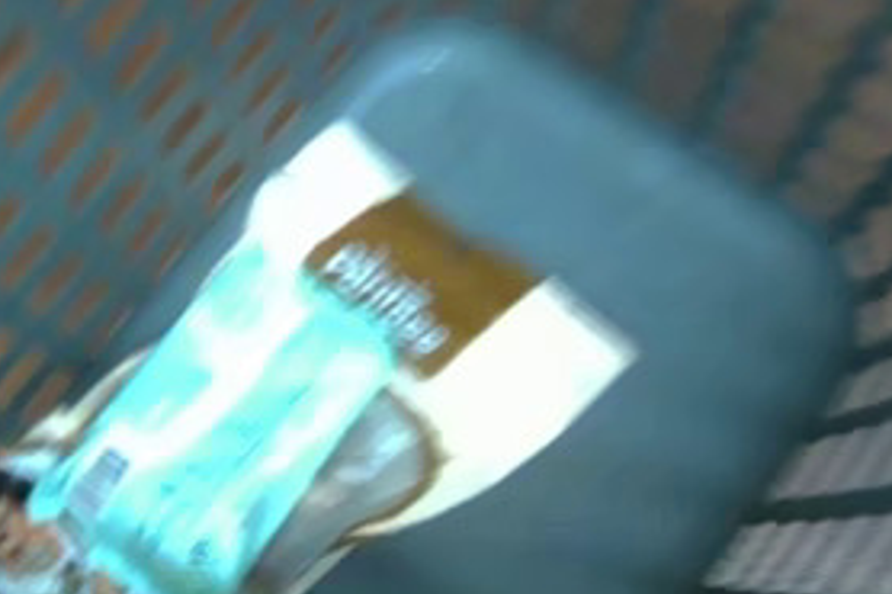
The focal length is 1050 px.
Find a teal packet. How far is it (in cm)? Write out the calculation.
Location: (174, 489)
Edge pixels: (113, 572), (317, 288)
Size in the image = sqrt((317 - 113)**2 + (572 - 288)**2) = 350 px
Real size ~ 12.2 cm
Depth = focal length * real size / size in the image = 1050 * 12.2 / 350 = 36.6 cm
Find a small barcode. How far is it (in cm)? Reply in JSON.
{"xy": [104, 476], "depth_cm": 35.7}
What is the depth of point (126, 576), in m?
0.353
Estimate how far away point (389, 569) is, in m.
0.384
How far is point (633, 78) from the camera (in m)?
0.397
